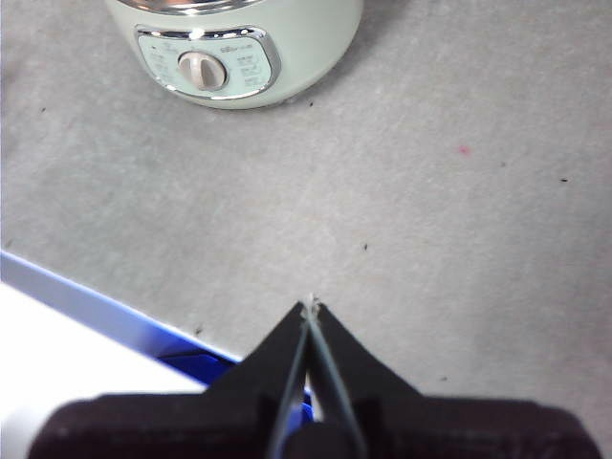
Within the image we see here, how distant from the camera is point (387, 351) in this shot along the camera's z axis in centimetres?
35.0

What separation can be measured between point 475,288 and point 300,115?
23.6cm

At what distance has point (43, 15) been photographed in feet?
1.74

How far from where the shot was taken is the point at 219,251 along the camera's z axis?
0.40 metres

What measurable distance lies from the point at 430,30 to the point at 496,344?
12.78 inches

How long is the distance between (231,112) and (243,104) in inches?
1.57

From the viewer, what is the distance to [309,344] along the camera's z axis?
11.3 centimetres

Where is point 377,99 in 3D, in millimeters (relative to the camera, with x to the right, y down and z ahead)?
(64, -130, 436)

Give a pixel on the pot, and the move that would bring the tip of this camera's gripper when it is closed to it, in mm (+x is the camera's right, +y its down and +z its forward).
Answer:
(287,38), offset (-22, -183, 224)

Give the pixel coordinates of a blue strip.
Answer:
(106, 311)

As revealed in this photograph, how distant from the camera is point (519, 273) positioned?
14.17 inches

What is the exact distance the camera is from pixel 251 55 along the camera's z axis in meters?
0.35

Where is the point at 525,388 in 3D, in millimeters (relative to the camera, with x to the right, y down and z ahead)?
(161, 122, 330)

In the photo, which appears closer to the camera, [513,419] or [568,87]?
[513,419]

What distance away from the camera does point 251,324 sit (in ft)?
1.21

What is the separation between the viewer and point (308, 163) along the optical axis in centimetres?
41.9

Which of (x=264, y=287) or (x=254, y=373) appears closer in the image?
(x=254, y=373)

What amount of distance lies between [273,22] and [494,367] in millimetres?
321

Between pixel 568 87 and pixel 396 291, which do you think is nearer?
pixel 396 291
